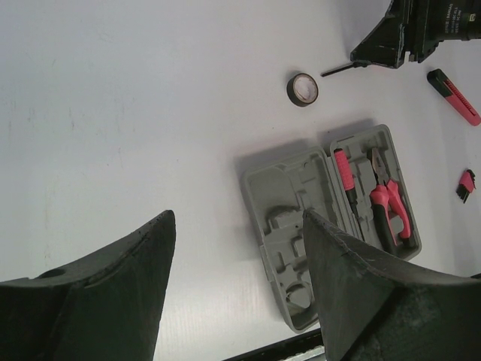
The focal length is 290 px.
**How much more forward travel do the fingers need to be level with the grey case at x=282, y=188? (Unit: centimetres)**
14.3 centimeters

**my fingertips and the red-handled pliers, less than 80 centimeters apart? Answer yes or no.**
yes

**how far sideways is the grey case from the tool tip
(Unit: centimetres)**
right 5.3 centimeters

